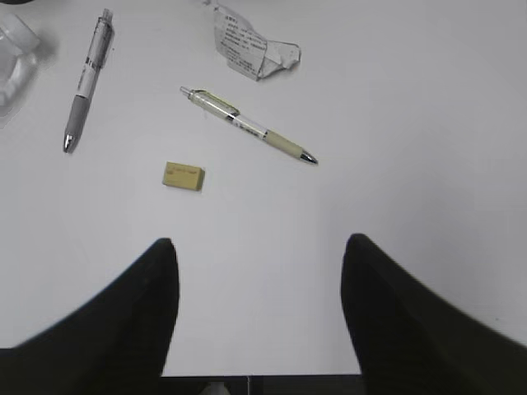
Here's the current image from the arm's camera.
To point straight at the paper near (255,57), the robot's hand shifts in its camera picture up.
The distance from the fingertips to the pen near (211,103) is 28.0 cm.
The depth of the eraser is 36.7 cm.
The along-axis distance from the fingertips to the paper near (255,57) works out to 28.4 cm.
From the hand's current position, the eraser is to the left.
